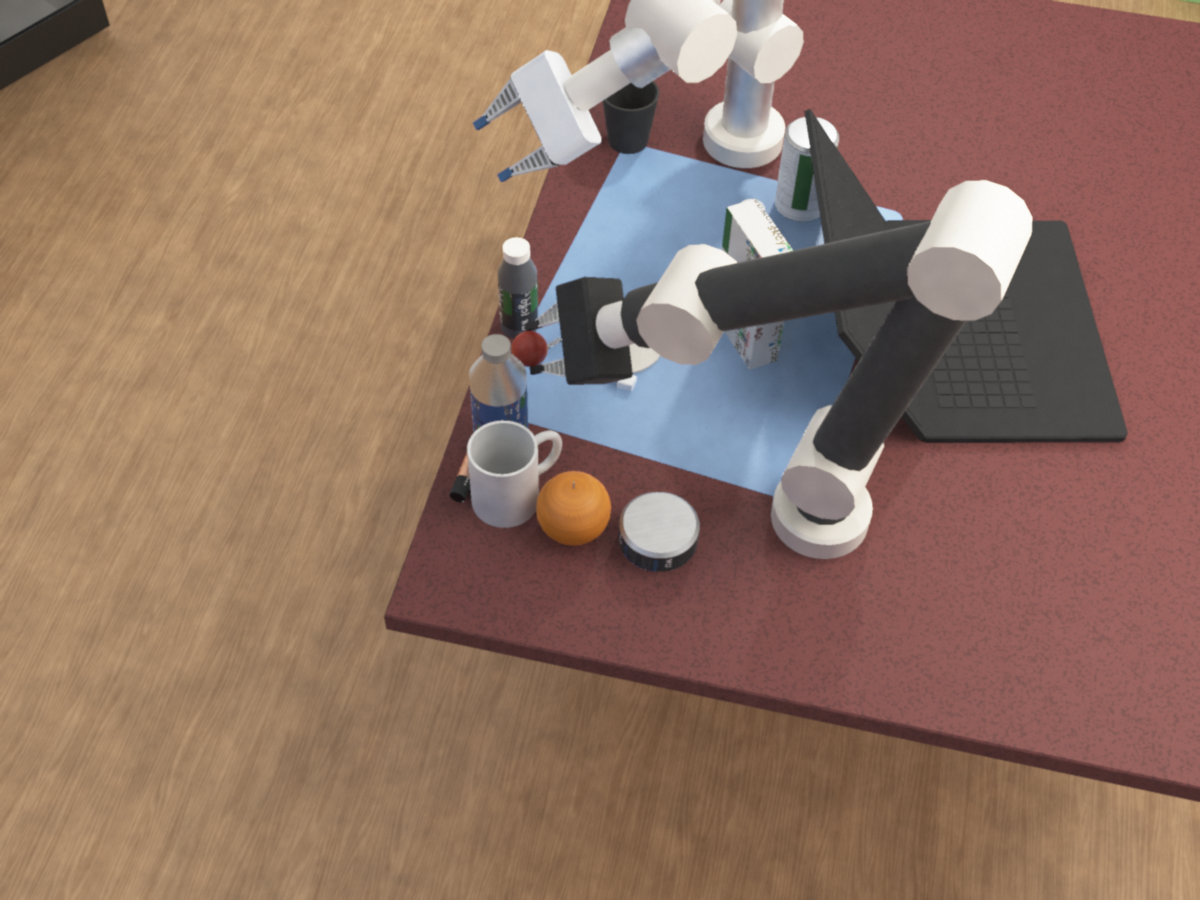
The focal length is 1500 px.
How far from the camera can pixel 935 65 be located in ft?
6.889

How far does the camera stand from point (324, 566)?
7.555ft

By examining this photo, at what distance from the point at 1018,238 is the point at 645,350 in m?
0.608

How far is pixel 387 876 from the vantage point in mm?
2008

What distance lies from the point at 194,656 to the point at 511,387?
882 millimetres

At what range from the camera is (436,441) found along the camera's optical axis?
96.56 inches

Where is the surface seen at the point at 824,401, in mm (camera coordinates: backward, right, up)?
(-1728, 259, 56)

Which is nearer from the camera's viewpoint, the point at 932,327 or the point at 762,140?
the point at 932,327

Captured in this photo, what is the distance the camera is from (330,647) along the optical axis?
7.275 ft

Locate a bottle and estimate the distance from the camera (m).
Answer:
(498, 385), 1.577 m

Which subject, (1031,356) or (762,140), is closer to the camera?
(1031,356)

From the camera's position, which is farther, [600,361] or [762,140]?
[762,140]

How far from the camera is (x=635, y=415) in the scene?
5.613ft

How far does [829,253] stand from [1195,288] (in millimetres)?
751

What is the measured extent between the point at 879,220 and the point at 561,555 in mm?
617

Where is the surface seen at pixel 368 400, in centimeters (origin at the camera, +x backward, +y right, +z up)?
(-250.2, -38.7, 8.3)

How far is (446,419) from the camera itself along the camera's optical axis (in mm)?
2481

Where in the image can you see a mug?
[507, 456]

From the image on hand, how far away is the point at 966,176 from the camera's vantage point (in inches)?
77.29
